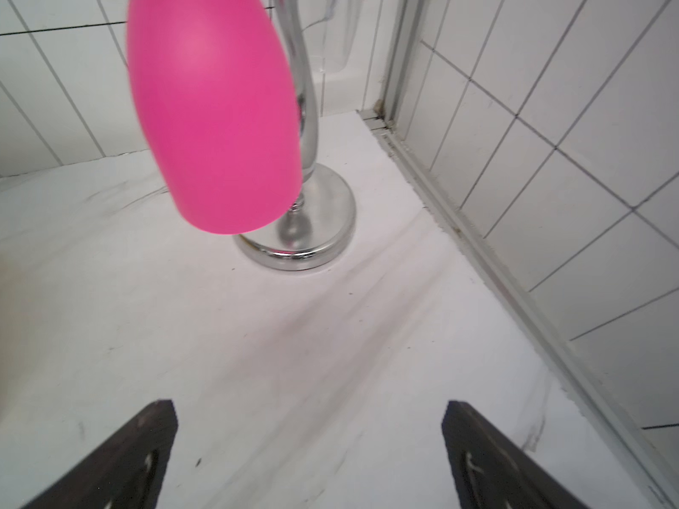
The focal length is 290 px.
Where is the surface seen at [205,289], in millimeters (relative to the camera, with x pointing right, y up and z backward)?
(-136, -33, -274)

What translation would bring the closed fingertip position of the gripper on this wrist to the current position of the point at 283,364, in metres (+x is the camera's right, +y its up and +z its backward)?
(-0.040, -0.039, -0.150)

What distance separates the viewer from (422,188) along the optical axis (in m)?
0.431

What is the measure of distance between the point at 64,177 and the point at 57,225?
0.280 feet

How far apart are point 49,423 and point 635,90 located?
523 mm

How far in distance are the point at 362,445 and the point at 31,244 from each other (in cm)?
38.6

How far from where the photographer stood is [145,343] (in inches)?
9.36

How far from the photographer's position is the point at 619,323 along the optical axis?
0.972 ft

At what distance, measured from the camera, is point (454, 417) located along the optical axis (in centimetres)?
10.0

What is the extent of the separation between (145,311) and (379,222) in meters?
0.266

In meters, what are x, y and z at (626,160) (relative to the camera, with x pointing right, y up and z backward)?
(0.244, 0.075, -0.272)

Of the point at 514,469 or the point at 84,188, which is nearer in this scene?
the point at 514,469

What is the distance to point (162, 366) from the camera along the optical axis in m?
0.230

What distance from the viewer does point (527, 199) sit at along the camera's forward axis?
14.07 inches

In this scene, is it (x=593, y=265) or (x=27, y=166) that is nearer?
(x=593, y=265)

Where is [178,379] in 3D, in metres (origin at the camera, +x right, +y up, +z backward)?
(-0.135, -0.098, -0.226)

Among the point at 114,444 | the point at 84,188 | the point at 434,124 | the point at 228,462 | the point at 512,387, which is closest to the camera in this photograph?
the point at 114,444

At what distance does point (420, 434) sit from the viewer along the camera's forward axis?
23.0 centimetres

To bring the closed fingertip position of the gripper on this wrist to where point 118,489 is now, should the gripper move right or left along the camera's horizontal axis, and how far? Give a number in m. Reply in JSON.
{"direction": "left", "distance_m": 0.045}

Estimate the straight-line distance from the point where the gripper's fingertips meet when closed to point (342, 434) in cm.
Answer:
15.1

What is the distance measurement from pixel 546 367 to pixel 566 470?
73 millimetres

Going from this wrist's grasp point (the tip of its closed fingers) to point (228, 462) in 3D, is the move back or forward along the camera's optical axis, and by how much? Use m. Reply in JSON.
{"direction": "forward", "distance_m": 0.107}

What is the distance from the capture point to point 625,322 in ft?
0.959

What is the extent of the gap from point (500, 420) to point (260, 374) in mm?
199

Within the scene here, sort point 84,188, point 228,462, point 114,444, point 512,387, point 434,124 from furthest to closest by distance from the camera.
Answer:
point 434,124, point 84,188, point 512,387, point 228,462, point 114,444

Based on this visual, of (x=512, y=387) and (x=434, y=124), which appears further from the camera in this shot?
(x=434, y=124)

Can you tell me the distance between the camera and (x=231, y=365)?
0.239 meters
